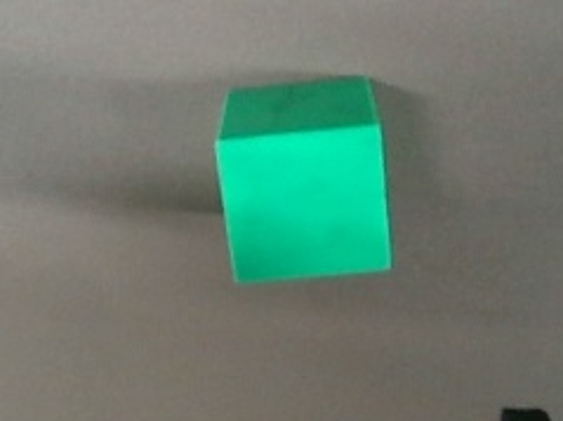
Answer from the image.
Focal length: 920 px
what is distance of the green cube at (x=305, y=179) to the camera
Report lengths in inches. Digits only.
7.5
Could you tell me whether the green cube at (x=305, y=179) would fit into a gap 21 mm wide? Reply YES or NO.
NO
